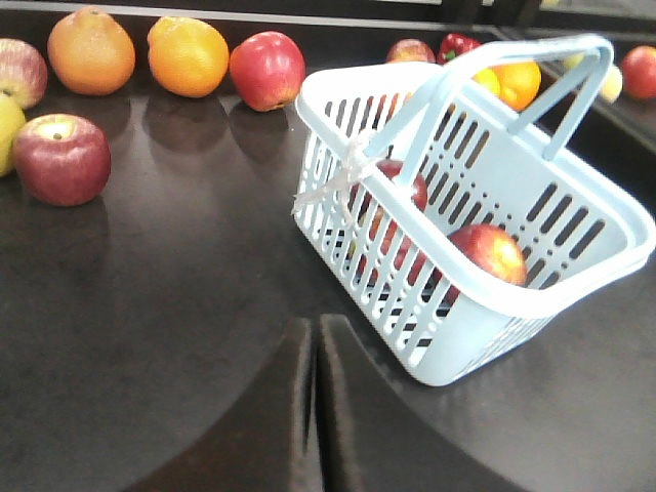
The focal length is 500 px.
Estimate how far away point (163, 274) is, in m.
0.444
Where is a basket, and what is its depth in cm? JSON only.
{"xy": [490, 168], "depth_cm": 49.2}
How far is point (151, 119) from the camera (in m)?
0.601
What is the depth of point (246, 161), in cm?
58.1
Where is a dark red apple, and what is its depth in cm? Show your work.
Location: (490, 248)
Edges: (467, 225), (524, 282)
Apparent size = sqrt((524 - 467)^2 + (282 - 225)^2) = 81 px
Actual size ≈ 6.8 cm
Distance from the camera = focal length * actual size / apparent size = 500 * 6.8 / 81 = 42.0 cm
